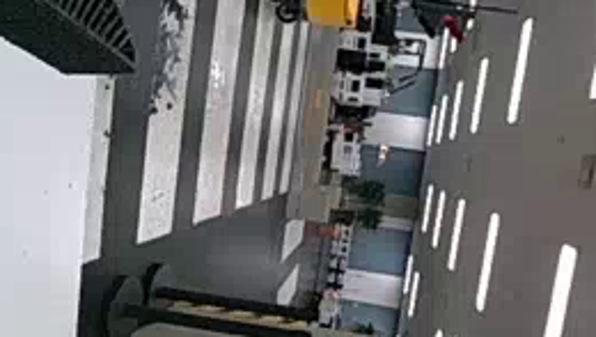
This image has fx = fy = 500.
### How much farther into the scene does the point at (510, 60) lie than the point at (251, 49)? (in feet)
9 feet.

### Who's farther from the camera here, the point at (102, 85) or the point at (507, 179)?
The point at (507, 179).

### Check whether the distance from the camera to the point at (228, 14) exceeds 6 feet.
Yes.

